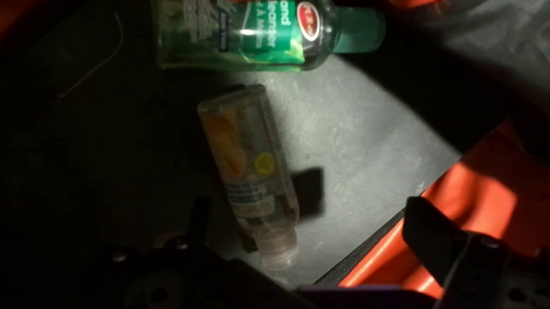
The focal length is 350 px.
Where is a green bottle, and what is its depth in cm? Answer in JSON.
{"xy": [230, 35], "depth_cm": 15.7}
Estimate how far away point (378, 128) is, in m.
0.218
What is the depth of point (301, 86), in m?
0.199
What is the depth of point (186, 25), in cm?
15.1
